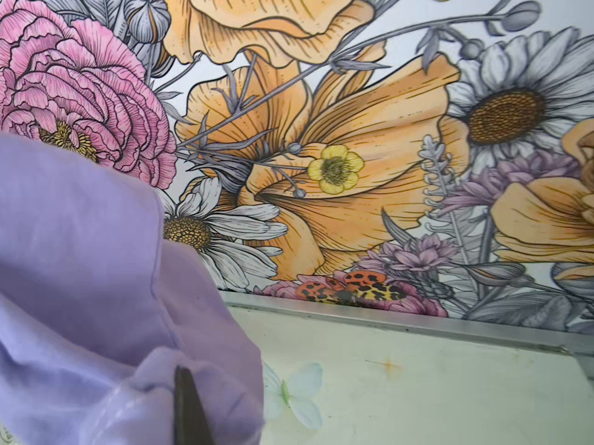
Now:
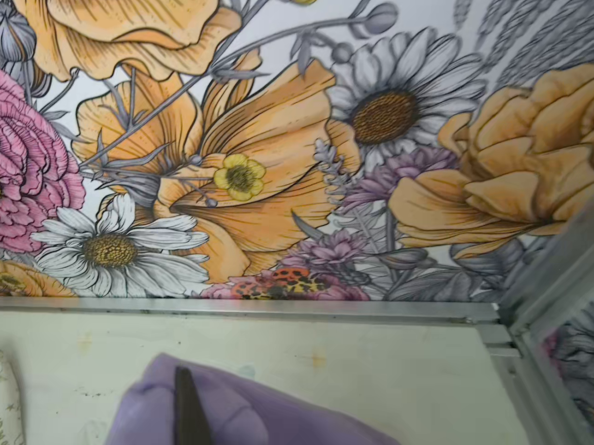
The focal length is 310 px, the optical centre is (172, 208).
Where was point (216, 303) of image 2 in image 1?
[277, 302]
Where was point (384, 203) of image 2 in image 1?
[486, 209]
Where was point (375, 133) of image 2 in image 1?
[491, 133]
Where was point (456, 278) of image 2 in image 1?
[553, 302]
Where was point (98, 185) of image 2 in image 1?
[190, 166]
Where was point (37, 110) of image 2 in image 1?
[151, 90]
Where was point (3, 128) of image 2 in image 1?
[116, 105]
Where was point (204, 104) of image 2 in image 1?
[316, 93]
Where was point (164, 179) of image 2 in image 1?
[257, 166]
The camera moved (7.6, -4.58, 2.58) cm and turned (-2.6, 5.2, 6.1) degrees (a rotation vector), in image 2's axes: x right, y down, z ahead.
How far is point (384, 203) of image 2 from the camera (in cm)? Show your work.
Match in image 1: (486, 209)
Lens distortion: small
Without the rotation = (486, 209) rotated by (2.6, -5.2, -6.1) degrees = (432, 166)
Disparity in x = 432 - 384 = 48 px
Pixels from centre = 432 - 172 = 260 px
Depth = (focal length * move right - pixels from centre * move ahead) / disparity = (310 * 7.6 - 260 * 2.58) / 48 = (2356 - 670.8) / 48 = 1685.2 / 48 = 35.1 cm
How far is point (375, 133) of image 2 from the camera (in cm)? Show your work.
Match in image 1: (491, 133)
Lens distortion: small
Without the rotation = (491, 133) rotated by (2.6, -5.2, -6.1) degrees = (432, 95)
Disparity in x = 432 - 375 = 57 px
Pixels from centre = 432 - 172 = 260 px
Depth = (focal length * move right - pixels from centre * move ahead) / disparity = (310 * 7.6 - 260 * 2.58) / 57 = (2356 - 670.8) / 57 = 1685.2 / 57 = 29.6 cm
